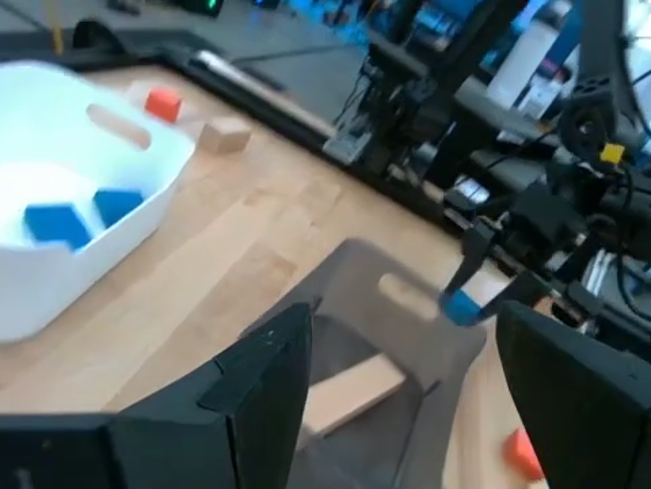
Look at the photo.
1. Quick sanity check: is the orange block @ (521, 457) closer than 0.15m to the end effector tips?
A. Yes B. No
B
2. Along the gripper's pointing direction, how far is the fingertip plane from the blue block @ (117, 203)?
A. 0.106m B. 0.383m C. 0.250m D. 0.163m
C
3. With 0.4m more along my pointing direction, would I still be short of the white bin @ (18, 150)?
A. No B. Yes
A
4. Gripper needs to go left or right to reach the white bin @ (18, 150)?
A. right B. left
B
5. sideways move needed to align with the blue block @ (117, 203)?
A. left: 0.209m B. right: 0.209m
A
6. To aim the TCP right at the white bin @ (18, 150), is that up or down in the image?
A. down B. up
B
